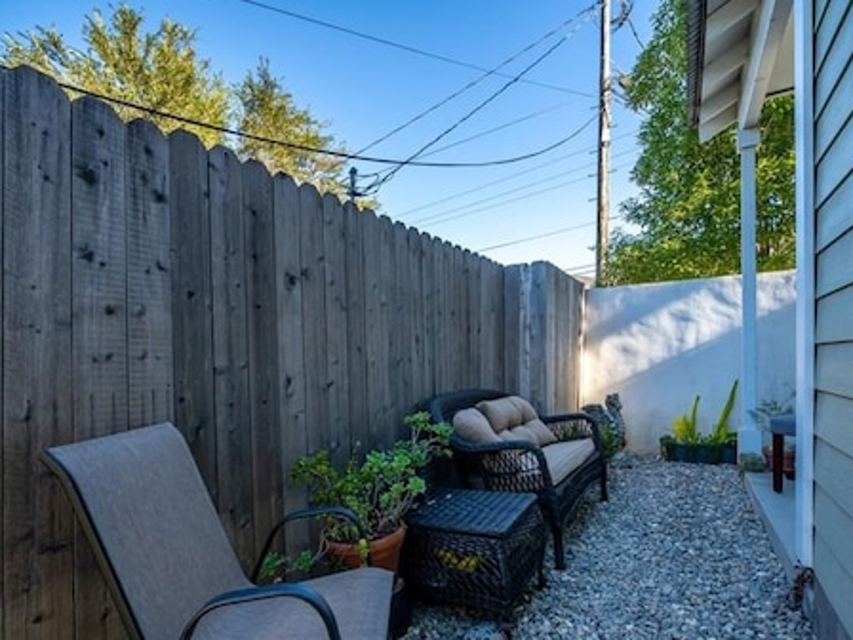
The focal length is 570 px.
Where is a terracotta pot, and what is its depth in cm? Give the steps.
Pixel: (376, 551)
Endpoints: (328, 555), (400, 547)
Size in pixels = √((400 − 328)² + (555 − 547)²) = 72 px
True size ≈ 26.9 cm
Depth = focal length × true size / size in pixels = 570 × 26.9 / 72 = 213.0 cm
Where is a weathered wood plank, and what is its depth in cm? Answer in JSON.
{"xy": [99, 412], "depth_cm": 178.4}
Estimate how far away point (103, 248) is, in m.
1.796
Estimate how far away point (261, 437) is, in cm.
214.6
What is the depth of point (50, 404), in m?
1.701
